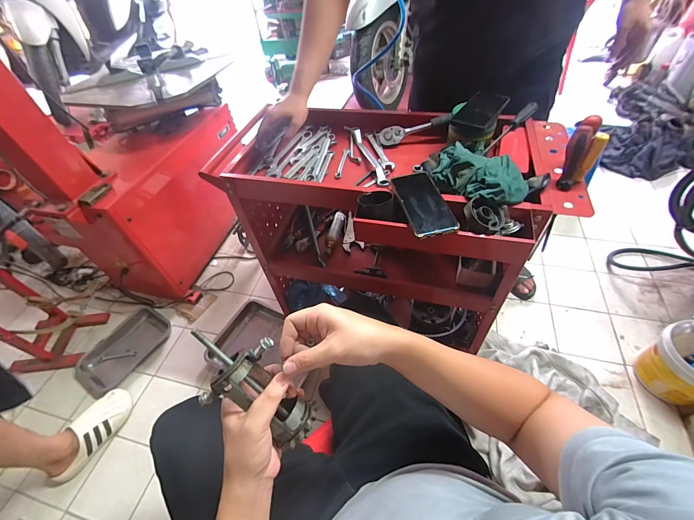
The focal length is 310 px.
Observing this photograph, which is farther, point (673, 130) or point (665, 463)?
point (673, 130)

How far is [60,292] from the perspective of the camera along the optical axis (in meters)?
1.342

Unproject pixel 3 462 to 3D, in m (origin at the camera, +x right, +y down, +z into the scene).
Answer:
(-0.815, 0.481, 0.730)

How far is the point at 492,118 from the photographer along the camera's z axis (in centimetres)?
62.9

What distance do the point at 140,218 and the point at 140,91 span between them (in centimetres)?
53.3

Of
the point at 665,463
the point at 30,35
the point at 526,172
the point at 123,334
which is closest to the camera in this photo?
the point at 665,463

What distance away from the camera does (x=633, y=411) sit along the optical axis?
87.4 centimetres

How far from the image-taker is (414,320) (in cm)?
103.3

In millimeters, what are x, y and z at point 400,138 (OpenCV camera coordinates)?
(132, -301, 762)

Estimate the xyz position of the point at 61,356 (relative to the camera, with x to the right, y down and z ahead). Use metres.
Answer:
(-1.034, 0.351, 1.114)

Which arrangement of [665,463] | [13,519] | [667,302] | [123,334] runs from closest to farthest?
[665,463] < [13,519] < [667,302] < [123,334]

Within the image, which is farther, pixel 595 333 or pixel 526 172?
pixel 595 333

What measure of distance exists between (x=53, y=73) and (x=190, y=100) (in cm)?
135.1

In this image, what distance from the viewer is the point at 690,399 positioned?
0.827m

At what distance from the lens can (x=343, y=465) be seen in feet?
1.520

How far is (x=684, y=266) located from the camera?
42.72 inches

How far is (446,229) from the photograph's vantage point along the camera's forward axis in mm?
499

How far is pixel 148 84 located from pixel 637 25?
136.1 centimetres

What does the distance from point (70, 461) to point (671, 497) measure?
1299mm

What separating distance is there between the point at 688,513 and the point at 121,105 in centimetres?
142.5

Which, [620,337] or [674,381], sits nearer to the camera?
[674,381]

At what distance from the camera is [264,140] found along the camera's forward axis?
0.714 m

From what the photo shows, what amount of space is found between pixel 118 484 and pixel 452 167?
1223 millimetres
